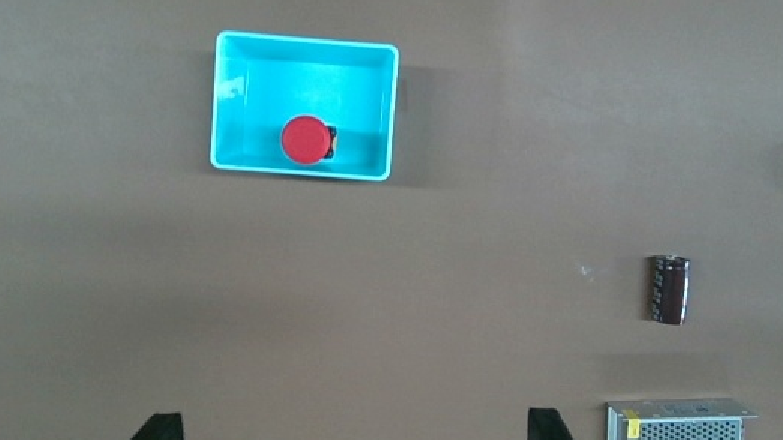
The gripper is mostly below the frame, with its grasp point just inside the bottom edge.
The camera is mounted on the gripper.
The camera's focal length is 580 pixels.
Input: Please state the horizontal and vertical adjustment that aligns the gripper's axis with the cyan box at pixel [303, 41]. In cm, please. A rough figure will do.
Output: 6 to the left and 17 up
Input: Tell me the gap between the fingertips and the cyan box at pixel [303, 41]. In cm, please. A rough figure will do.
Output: 36
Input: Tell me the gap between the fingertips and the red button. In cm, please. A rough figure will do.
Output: 32
